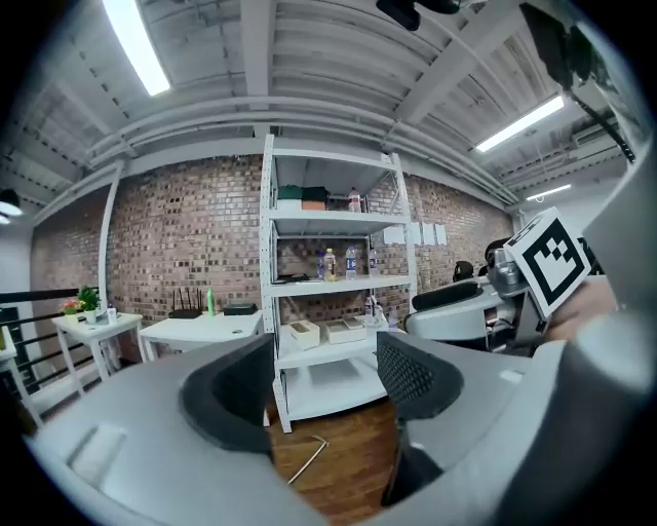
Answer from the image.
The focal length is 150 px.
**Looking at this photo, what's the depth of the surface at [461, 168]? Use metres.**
I'd estimate 1.768 metres.

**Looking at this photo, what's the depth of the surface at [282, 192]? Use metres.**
I'd estimate 0.834 metres.

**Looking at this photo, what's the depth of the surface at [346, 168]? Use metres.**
I'd estimate 1.057 metres.

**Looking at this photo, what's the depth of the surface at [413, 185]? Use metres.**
I'd estimate 1.864 metres.

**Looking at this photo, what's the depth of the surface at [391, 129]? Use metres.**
I'd estimate 1.320 metres.

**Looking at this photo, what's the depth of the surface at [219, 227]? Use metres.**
I'd estimate 1.257 metres.

